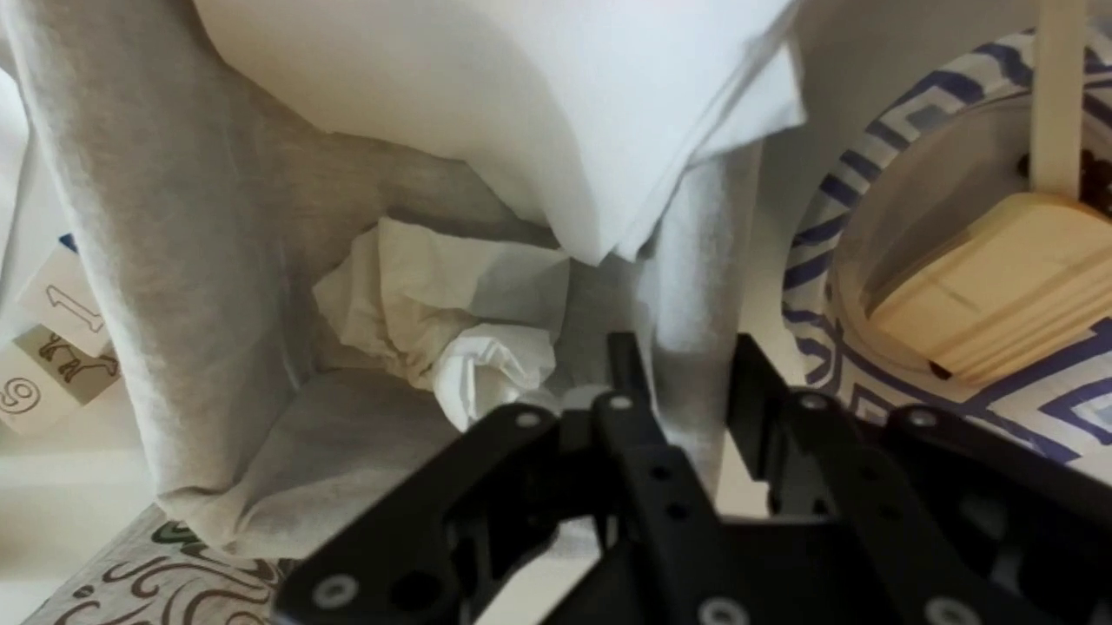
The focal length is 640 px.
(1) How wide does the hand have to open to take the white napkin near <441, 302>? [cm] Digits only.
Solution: 4.7
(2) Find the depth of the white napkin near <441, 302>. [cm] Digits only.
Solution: 19.8
